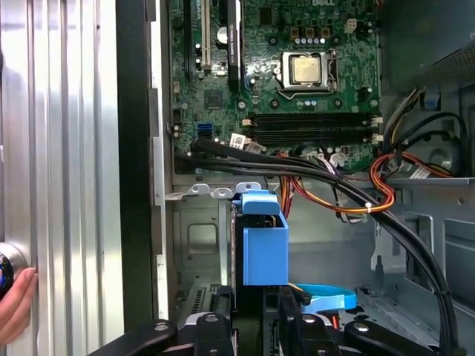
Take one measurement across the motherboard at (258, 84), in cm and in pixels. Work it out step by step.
True size: about 24.3 cm
Edges: (172, 84), (378, 84)
Apparent size = 378 - 172 = 206 px
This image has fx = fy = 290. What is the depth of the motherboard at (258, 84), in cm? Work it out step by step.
Distance = focal length * true size / apparent size = 290 * 24.3 / 206 = 34.2 cm
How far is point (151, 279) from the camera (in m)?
0.184
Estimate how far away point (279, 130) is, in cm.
33.7
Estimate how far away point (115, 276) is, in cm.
35.3
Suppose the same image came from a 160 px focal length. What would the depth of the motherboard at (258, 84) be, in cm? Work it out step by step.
Distance = focal length * true size / apparent size = 160 * 24.3 / 206 = 18.9 cm
